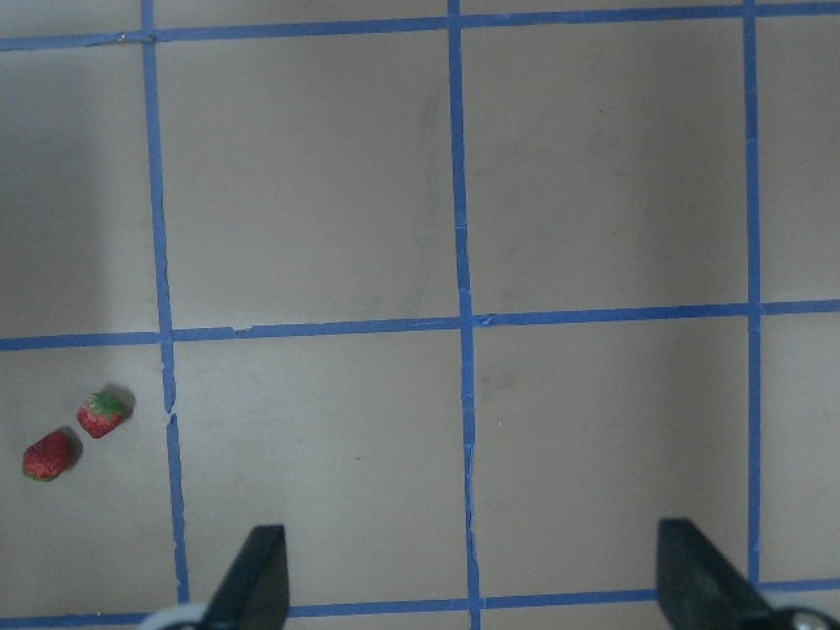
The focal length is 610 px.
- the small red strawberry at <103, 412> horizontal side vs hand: Left.
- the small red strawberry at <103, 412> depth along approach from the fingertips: 30.4 centimetres.
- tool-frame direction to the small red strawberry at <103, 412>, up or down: Down.
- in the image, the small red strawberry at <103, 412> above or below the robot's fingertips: Above.
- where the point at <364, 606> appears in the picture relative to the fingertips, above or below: Below.
